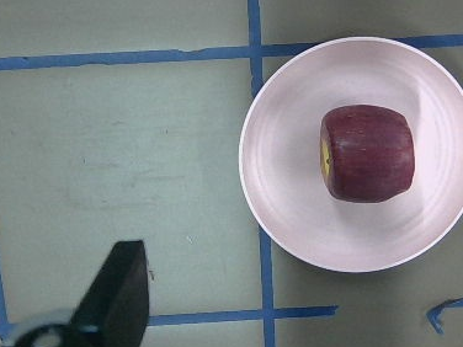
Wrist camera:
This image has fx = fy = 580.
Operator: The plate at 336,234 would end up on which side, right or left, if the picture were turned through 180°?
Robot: left
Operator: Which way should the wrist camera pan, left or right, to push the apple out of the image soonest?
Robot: left
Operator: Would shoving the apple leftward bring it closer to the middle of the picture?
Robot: yes
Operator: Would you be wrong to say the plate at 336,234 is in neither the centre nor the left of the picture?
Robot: no
